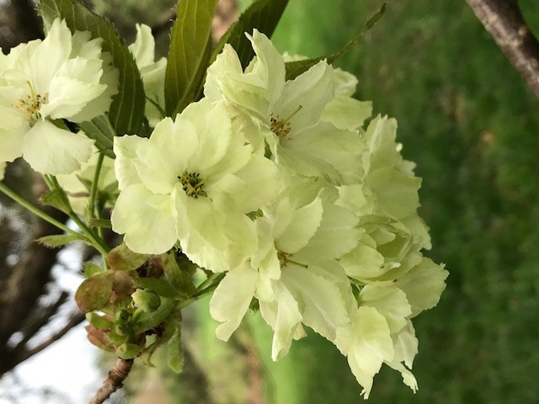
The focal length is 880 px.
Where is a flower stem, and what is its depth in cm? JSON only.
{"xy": [79, 222], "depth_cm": 25.0}
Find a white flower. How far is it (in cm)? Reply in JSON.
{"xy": [292, 269], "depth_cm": 22.3}
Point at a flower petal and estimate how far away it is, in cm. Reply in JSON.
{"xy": [232, 300], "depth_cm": 21.5}
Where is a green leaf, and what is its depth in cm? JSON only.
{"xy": [61, 240], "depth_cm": 25.4}
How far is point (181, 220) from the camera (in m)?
0.206
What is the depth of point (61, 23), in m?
0.232
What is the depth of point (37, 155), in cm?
22.5
